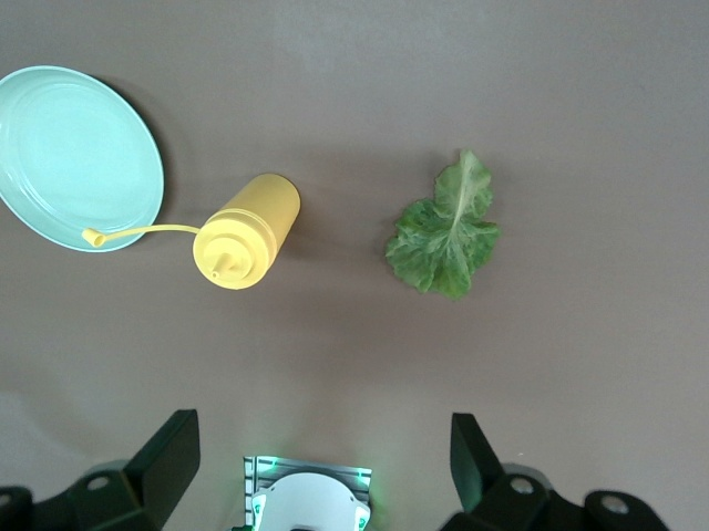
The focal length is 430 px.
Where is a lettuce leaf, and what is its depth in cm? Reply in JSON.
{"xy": [441, 242], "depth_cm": 48.2}
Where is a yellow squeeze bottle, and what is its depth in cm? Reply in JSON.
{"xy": [239, 240], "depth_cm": 32.8}
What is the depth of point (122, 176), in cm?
48.1
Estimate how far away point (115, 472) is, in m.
0.112
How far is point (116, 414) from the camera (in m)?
0.638
